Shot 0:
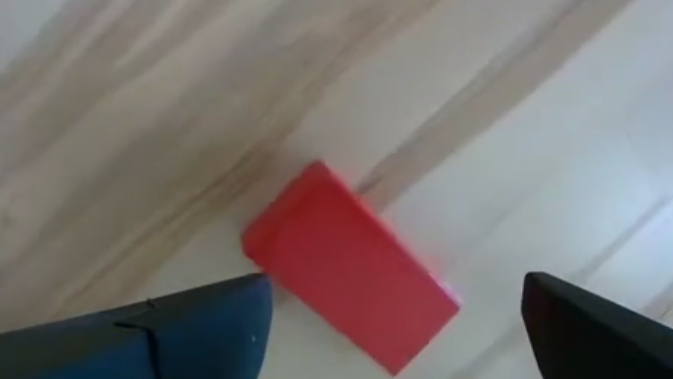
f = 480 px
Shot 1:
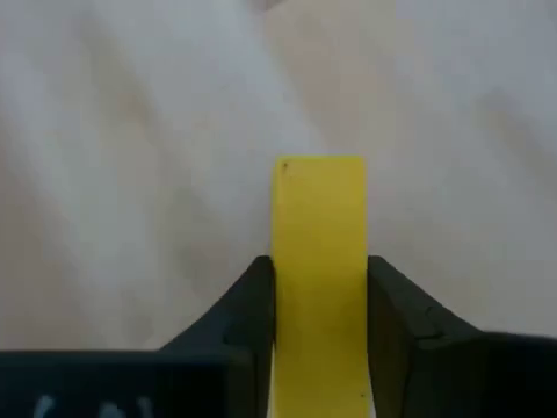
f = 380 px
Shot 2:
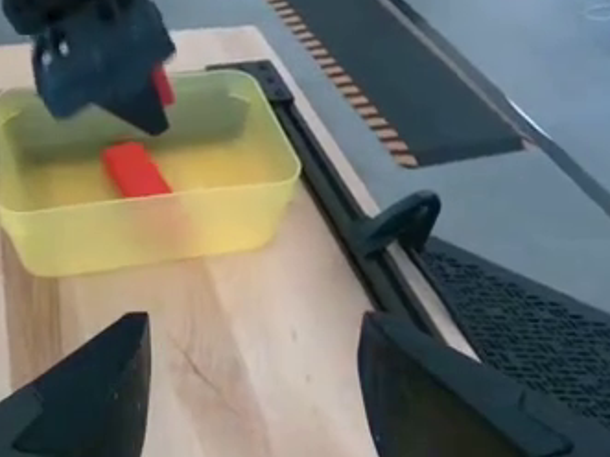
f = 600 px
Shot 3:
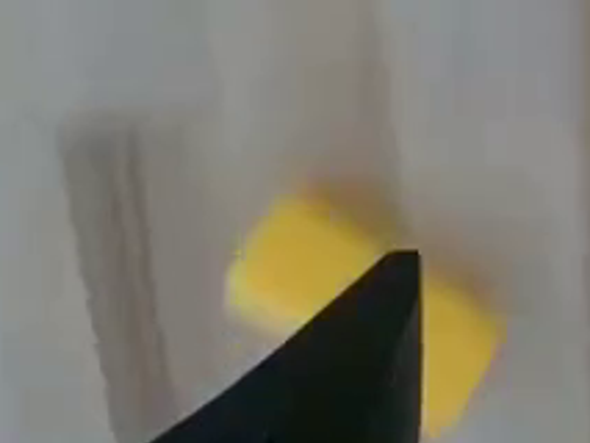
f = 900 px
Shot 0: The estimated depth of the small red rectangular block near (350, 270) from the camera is 0.134 metres.
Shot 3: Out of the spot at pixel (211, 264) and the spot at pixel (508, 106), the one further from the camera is the spot at pixel (211, 264).
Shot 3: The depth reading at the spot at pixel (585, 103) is 0.204 metres.
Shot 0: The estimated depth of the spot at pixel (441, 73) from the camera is 0.141 metres.
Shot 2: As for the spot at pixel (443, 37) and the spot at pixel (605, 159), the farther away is the spot at pixel (443, 37).
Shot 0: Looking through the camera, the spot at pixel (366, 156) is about 0.142 metres away.
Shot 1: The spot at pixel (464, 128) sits 0.117 metres from the camera.
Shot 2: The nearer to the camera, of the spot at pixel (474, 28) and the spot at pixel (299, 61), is the spot at pixel (299, 61).
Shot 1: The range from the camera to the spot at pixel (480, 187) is 0.115 metres.
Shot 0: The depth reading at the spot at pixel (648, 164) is 0.170 metres.
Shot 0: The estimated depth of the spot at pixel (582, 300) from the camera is 0.086 metres.
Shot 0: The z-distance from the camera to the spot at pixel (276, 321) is 0.149 metres.
